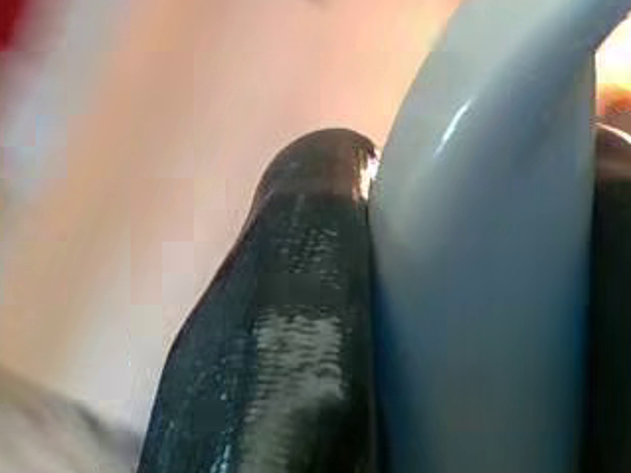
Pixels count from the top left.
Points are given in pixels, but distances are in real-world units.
the point at 600,177 to the point at 491,260 dist: 1.5 centimeters
camera-to-point at 491,260 distance: 6.5 centimeters
range to the point at 513,396: 7.0 centimeters
the point at 596,287 distance from lens: 6.9 centimeters
estimated depth of the point at 572,107: 6.2 centimeters
the point at 523,272–the point at 596,287 distance: 0.8 centimeters
